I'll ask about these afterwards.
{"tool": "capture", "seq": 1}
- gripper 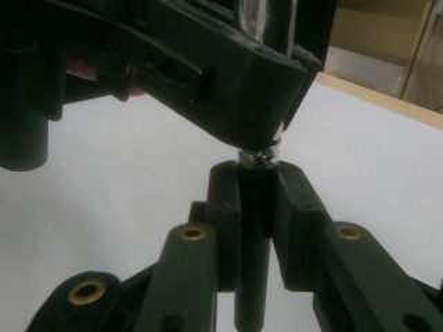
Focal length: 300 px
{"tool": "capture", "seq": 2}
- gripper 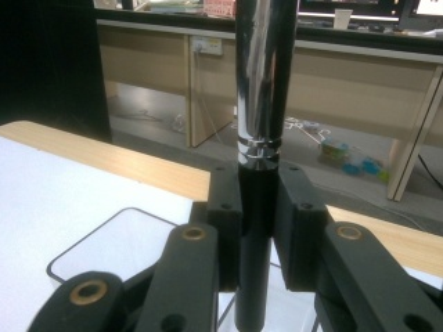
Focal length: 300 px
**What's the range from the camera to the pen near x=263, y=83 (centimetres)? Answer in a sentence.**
Along the camera's viewing axis, the pen near x=263, y=83 is 5.9 cm out.

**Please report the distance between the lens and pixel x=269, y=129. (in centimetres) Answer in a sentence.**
From the lens, pixel x=269, y=129 is about 6.4 cm away.

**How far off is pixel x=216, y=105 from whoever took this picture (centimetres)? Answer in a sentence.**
The depth of pixel x=216, y=105 is 184.3 cm.

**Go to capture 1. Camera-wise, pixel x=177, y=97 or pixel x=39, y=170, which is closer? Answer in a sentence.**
In the depth comparison of pixel x=177, y=97 and pixel x=39, y=170, the closer one is pixel x=177, y=97.

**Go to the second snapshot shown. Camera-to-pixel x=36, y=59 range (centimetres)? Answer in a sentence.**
Looking through the camera, pixel x=36, y=59 is about 108.5 cm away.

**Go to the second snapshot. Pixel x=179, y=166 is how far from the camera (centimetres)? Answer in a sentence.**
The image puts pixel x=179, y=166 at a depth of 47.1 cm.

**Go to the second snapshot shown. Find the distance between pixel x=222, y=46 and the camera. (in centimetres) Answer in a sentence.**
Along the camera's viewing axis, pixel x=222, y=46 is 148.6 cm out.

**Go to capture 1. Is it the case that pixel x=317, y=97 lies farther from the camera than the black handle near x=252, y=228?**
yes

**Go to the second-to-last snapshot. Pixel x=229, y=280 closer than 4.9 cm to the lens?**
no

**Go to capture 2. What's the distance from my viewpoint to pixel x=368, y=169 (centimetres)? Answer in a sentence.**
From where the picture was taken, pixel x=368, y=169 is about 173.0 cm away.

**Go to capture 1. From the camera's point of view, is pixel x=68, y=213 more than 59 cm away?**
no

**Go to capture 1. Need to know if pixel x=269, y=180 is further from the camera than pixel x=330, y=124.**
no

